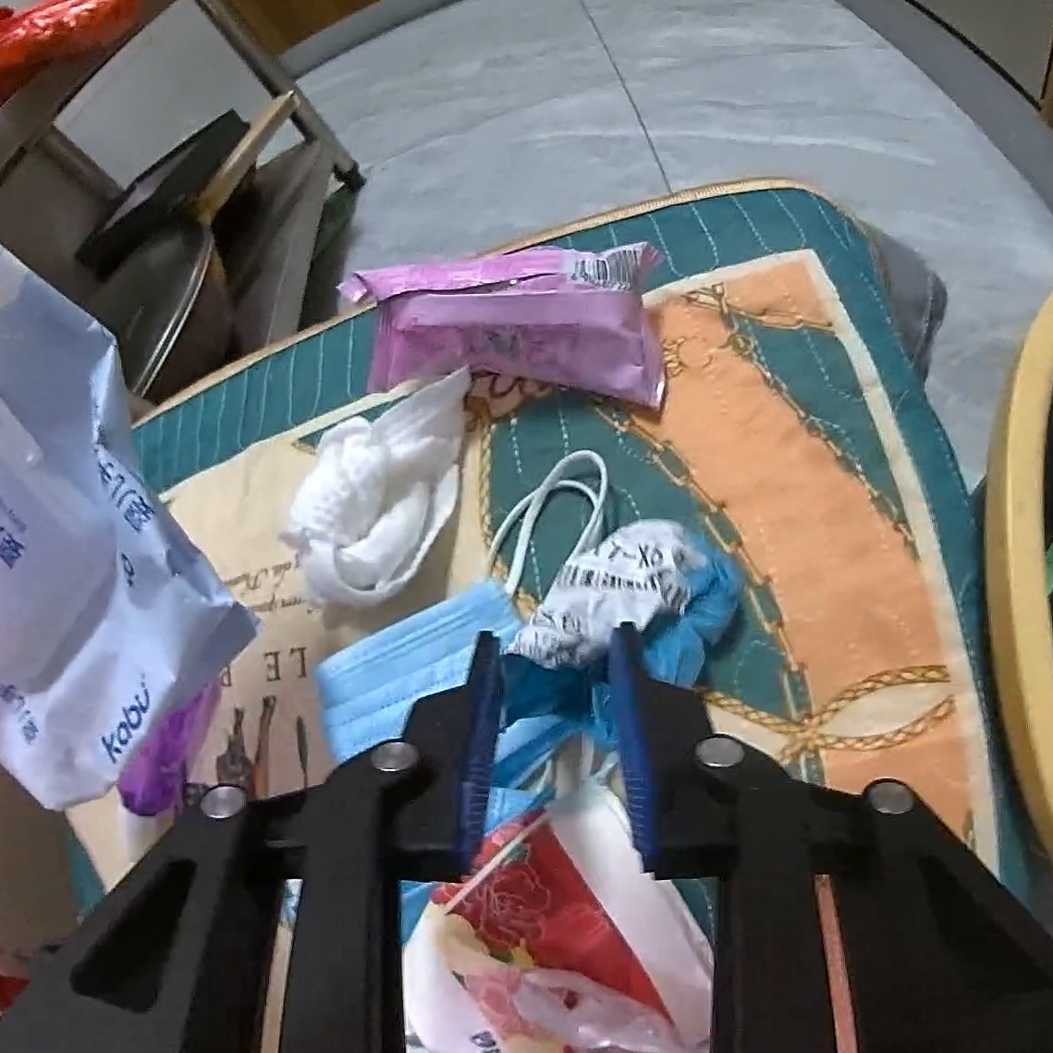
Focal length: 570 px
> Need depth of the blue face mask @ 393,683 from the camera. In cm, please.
15.8 cm
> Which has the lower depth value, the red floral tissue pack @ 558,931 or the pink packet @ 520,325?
The red floral tissue pack
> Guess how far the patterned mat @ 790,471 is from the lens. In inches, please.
6.7 in
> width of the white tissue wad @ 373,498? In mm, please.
55 mm
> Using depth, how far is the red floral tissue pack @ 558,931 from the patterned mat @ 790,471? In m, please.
0.149 m
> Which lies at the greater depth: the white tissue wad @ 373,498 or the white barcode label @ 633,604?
The white tissue wad
